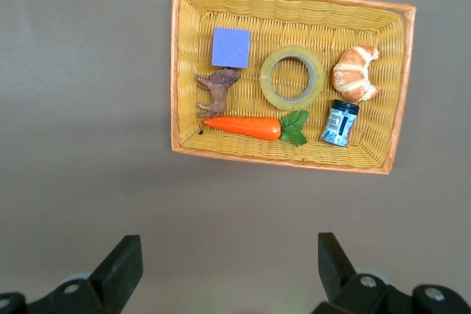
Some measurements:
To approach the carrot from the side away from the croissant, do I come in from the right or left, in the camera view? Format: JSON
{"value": "left"}

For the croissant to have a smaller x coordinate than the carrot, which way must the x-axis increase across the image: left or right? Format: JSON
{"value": "left"}

